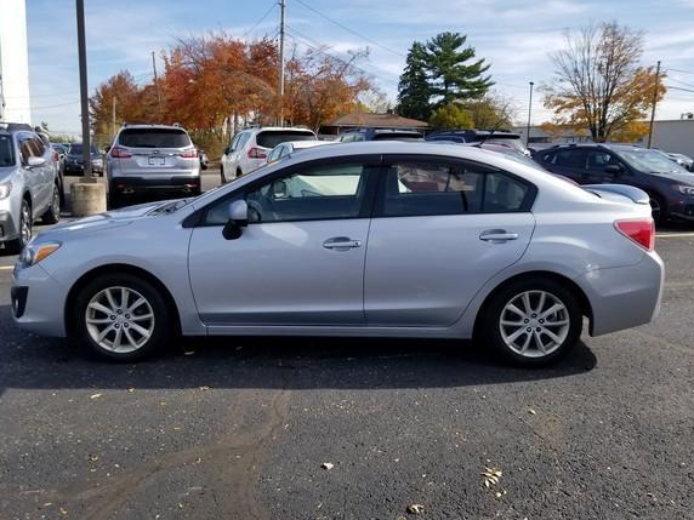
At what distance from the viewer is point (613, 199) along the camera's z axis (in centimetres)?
485

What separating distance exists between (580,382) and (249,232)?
8.26 feet

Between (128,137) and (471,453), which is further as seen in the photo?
(128,137)

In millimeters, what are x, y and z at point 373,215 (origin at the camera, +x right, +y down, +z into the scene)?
(184, -316, 4520)

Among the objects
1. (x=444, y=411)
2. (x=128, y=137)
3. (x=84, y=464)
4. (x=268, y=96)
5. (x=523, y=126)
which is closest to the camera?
(x=84, y=464)

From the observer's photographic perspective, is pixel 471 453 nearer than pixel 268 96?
Yes

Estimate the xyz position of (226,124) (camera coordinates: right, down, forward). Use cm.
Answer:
(-865, -975, 4627)

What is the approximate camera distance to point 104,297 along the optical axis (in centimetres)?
460

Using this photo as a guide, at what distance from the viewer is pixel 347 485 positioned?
3136mm

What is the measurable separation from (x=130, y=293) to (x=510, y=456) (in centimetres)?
278

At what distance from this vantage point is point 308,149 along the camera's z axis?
15.7ft

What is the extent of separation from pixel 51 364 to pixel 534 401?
132 inches

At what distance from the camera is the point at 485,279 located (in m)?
4.44

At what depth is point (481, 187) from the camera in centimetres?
460

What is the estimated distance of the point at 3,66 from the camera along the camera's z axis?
119ft

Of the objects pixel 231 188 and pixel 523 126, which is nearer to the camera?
pixel 231 188

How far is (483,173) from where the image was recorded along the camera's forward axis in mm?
4613

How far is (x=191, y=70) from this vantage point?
41.7 metres

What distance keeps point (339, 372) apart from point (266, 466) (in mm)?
1318

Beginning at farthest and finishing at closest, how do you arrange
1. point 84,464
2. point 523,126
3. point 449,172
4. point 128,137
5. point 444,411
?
point 523,126, point 128,137, point 449,172, point 444,411, point 84,464

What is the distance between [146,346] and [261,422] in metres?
1.29

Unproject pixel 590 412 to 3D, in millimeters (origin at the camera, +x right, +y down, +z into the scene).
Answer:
(1497, 940, 3957)

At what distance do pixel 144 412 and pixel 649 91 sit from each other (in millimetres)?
47750
